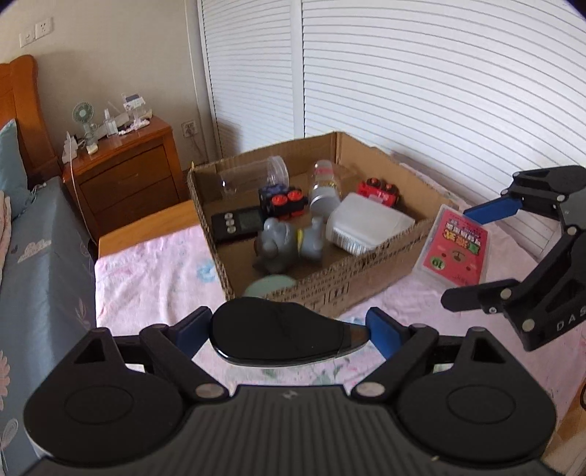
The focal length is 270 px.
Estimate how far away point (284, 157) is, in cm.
40.3
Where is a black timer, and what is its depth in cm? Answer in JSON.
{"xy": [241, 223], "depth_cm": 33.4}
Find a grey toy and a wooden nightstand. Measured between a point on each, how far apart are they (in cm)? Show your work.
Grey toy: pixel (279, 245), depth ≈ 26.3 cm
Wooden nightstand: pixel (133, 177), depth ≈ 91.9 cm
Difference across the image ≈ 66.1 cm
Depth difference = 91.9 − 26.3 = 65.6 cm
Straight-line distance = √(difference across the image² + depth difference²) = √(66.1² + 65.6²) = 93.1 cm
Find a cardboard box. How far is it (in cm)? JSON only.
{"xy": [344, 280], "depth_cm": 22.1}
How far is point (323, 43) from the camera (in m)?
0.566
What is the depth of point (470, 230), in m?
0.191
